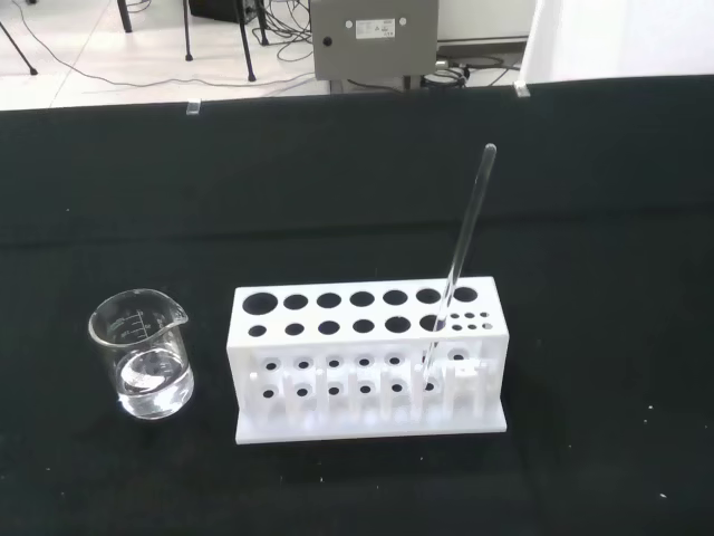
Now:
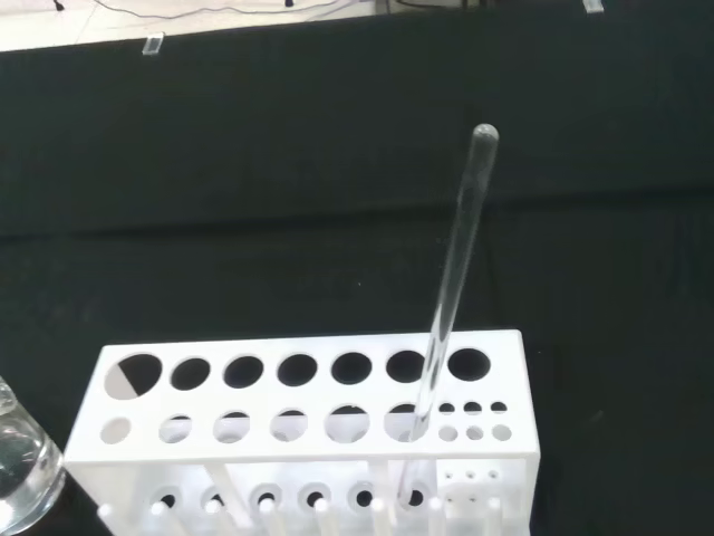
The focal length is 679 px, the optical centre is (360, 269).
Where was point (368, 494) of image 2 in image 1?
[398, 387]
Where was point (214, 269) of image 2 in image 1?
[272, 261]
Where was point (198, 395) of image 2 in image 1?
[303, 312]
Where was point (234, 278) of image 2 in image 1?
[288, 266]
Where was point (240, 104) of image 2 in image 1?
[271, 152]
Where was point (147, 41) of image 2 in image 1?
[188, 105]
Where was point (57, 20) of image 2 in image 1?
[32, 83]
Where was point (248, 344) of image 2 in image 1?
[329, 286]
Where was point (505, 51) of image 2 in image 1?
[463, 121]
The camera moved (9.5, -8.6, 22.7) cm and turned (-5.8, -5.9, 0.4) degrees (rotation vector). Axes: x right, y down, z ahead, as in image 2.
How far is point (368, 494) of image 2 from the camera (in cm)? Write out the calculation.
Same point in image 1: (398, 387)
Lens distortion: small
Without the rotation = (398, 387) rotated by (5.8, 5.9, -0.4) degrees = (469, 318)
Shift in y = 318 - 494 = -176 px
Pixels from centre = 318 - 269 = 49 px
Depth = (focal length × move down - pixels from centre × move ahead) / shift = (679 × (-8.6) - 49 × 22.7) / (-176) = (-5839.4 - 1112.3) / (-176) = -6951.7 / (-176) = 39.5 cm
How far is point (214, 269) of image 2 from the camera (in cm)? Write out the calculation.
Same point in image 1: (272, 261)
Lens distortion: small
Without the rotation = (272, 261) rotated by (5.8, 5.9, -0.4) degrees = (342, 193)
Shift in x = 342 - 214 = 128 px
Pixels from centre = 342 - 360 = -18 px
Depth = (focal length × move right - pixels from centre × move ahead) / shift = (679 × 9.5 - (-18) × 22.7) / 128 = (6450.5 - (-408.6)) / 128 = 6859.1 / 128 = 53.6 cm
